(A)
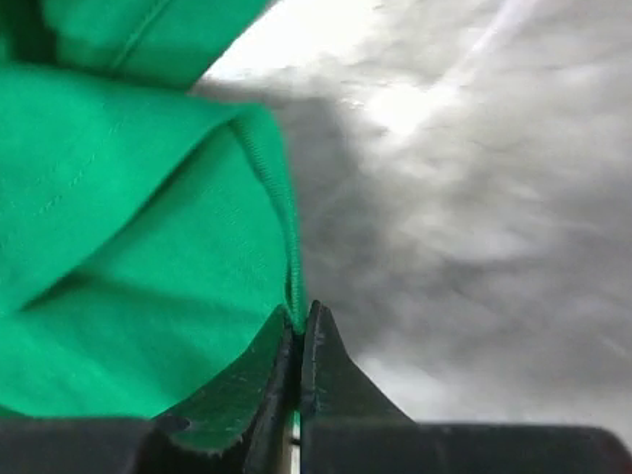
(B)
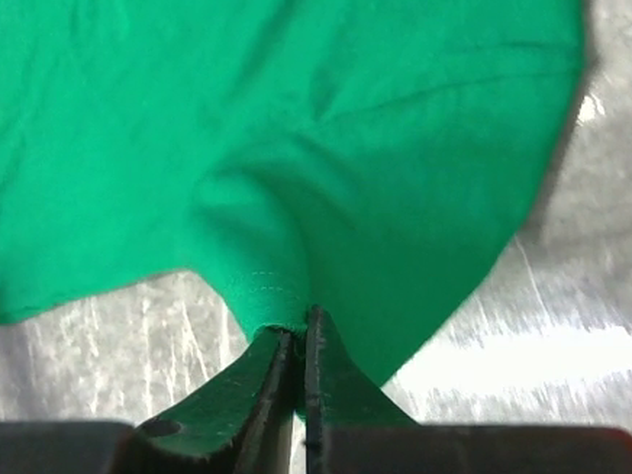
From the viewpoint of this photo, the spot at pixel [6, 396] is 58.0 cm away.
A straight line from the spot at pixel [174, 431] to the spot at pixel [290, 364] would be 3.9 cm long.
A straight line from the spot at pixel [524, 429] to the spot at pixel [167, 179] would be 31.5 cm long.
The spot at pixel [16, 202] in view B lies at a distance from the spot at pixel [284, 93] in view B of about 33.4 cm.
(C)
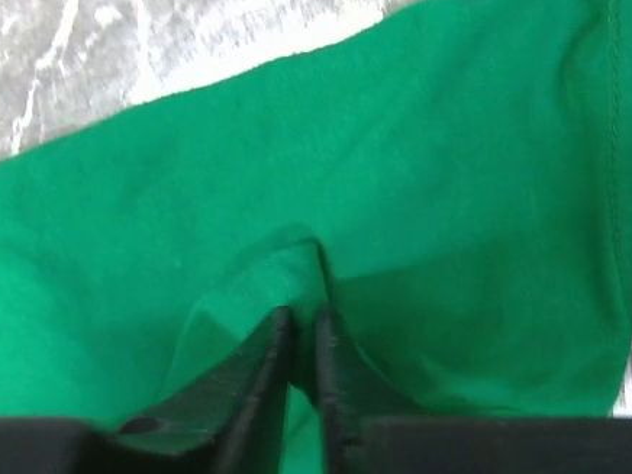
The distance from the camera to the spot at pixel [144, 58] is 16.9 cm.
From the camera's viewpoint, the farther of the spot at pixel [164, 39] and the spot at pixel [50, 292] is the spot at pixel [50, 292].
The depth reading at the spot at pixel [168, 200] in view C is 17.5 cm.
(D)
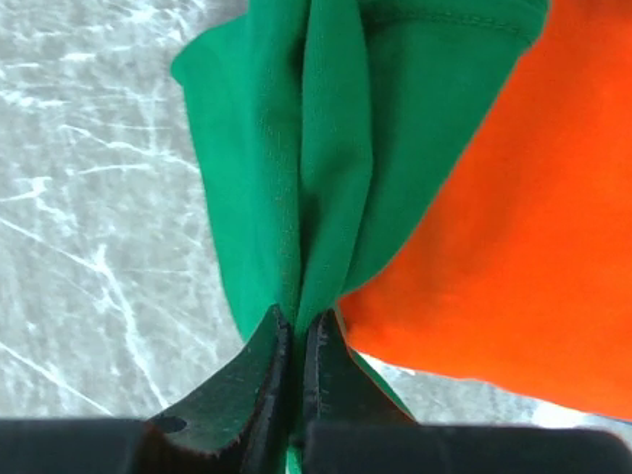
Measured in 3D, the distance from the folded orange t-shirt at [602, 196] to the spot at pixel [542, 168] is 2.9 cm.
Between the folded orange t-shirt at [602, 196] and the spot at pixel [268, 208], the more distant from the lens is the folded orange t-shirt at [602, 196].
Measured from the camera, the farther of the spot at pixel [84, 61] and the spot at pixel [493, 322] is the spot at pixel [84, 61].
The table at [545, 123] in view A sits 13.0 cm from the camera.
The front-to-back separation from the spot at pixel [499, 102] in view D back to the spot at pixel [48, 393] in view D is 21.0 cm.
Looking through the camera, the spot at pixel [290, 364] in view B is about 10.8 cm away.
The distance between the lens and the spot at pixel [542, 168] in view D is 25.6 cm.
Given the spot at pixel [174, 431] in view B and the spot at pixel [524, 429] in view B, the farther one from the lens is the spot at pixel [174, 431] in view B.
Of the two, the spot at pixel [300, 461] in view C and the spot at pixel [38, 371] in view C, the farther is the spot at pixel [38, 371] in view C.
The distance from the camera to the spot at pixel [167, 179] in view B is 33.0 cm.
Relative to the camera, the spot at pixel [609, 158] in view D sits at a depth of 24.8 cm.
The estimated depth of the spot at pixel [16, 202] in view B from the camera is 48.4 cm.
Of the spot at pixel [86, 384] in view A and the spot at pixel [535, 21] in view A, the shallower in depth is the spot at pixel [535, 21] in view A.
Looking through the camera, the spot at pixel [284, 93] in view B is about 25.6 cm away.
